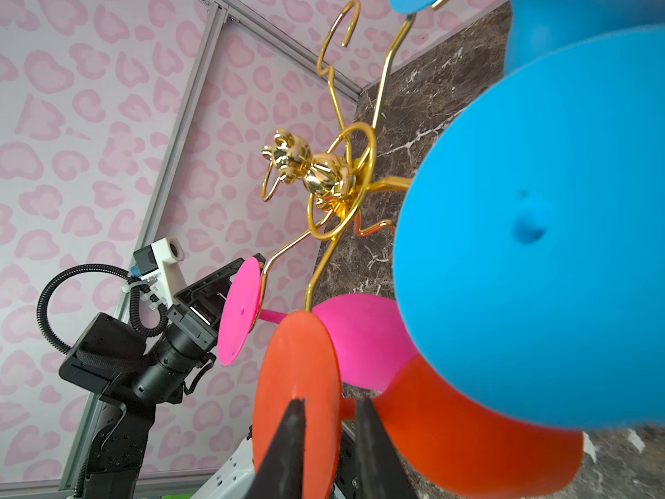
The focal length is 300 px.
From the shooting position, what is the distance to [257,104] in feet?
2.48

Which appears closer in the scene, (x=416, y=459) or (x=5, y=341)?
(x=416, y=459)

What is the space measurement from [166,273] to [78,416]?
20.23 inches

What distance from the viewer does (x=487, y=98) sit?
0.08 m

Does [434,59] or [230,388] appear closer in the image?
[434,59]

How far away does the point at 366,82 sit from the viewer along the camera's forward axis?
0.83 meters

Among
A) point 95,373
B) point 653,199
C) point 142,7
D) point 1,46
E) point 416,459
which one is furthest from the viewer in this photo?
point 142,7

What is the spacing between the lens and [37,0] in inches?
21.28

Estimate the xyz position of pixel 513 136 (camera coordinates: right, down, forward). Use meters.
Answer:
(0.043, -0.026, 0.073)

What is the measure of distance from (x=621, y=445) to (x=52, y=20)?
1002 millimetres

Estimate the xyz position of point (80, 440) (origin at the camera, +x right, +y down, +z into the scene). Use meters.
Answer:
(-0.517, 0.363, 0.614)

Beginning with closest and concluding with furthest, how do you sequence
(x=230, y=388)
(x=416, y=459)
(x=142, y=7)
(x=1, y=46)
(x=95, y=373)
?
(x=416, y=459) < (x=95, y=373) < (x=1, y=46) < (x=142, y=7) < (x=230, y=388)

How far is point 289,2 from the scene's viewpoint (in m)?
0.65

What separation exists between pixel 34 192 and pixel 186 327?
504 mm

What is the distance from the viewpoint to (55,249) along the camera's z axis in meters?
0.59

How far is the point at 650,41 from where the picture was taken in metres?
0.06

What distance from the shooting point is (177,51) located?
2.157ft

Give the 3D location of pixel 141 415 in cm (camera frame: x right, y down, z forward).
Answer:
(-22.7, 18.3, 35.7)

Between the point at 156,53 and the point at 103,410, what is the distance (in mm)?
651

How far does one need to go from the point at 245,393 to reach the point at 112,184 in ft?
1.86

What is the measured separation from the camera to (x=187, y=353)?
361 mm

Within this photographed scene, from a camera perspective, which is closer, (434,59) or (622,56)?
(622,56)

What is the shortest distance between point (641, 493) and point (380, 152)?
1.941 ft
